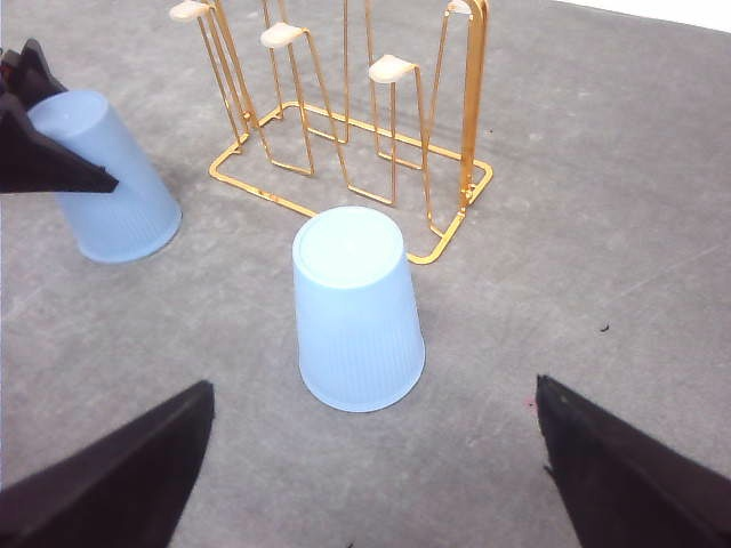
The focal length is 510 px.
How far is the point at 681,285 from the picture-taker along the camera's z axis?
0.360 metres

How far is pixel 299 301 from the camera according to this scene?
0.269 metres

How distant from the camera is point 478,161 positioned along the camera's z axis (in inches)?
17.85

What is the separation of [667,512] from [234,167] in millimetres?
447

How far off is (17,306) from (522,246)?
1.233ft

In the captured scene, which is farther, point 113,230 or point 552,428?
point 113,230

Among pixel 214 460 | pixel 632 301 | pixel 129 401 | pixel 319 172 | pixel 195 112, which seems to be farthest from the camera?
pixel 195 112

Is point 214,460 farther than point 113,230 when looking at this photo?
No

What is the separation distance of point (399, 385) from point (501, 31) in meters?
0.465

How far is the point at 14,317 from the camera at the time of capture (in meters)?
0.373

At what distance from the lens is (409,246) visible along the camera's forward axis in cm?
39.7

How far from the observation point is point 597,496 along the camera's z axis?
9.8 centimetres

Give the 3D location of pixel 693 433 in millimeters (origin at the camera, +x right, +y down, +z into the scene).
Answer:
(182, 92, 296)

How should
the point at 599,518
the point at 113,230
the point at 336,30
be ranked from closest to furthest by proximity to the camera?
the point at 599,518
the point at 113,230
the point at 336,30

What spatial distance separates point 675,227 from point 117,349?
414mm

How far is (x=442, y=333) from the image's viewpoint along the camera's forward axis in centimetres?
34.6

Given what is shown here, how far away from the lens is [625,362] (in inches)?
12.84

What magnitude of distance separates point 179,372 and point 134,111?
325 mm

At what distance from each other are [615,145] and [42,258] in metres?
0.486

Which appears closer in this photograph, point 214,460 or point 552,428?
point 552,428

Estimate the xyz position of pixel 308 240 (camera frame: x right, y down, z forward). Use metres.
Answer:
(-0.034, -0.016, 0.263)

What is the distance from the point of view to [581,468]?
0.103 metres

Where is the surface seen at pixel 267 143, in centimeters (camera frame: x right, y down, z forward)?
(-10.2, -12.2, 49.0)
